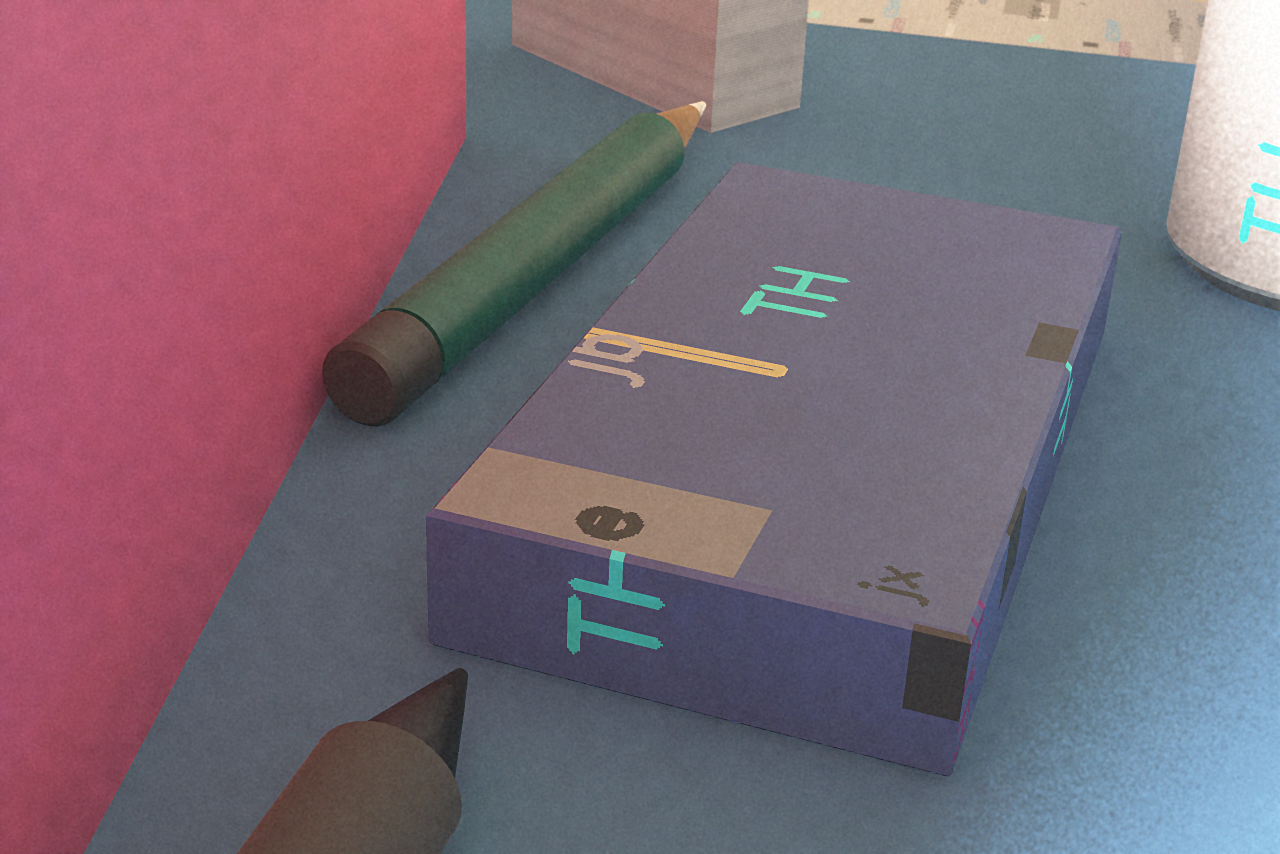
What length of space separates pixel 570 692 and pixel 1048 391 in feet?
0.263

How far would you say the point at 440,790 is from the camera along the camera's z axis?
20.0 centimetres

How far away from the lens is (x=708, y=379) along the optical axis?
0.867ft

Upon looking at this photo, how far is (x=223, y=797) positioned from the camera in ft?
0.712

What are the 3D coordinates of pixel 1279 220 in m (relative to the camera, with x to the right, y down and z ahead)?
(0.109, -0.035, 0.327)

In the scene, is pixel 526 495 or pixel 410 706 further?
pixel 526 495

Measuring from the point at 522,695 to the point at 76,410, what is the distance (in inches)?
2.69

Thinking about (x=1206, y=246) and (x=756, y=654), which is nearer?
(x=756, y=654)

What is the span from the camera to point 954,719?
0.721 ft

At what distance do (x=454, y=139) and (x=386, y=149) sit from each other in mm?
60

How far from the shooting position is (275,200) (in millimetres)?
260

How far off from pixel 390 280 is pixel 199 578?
4.12 inches

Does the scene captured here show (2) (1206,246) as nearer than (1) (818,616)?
No

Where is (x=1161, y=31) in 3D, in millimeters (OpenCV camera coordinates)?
(680, -515, 2507)

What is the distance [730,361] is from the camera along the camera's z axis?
0.269m

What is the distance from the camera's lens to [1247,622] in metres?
0.255

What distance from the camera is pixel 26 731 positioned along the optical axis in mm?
189
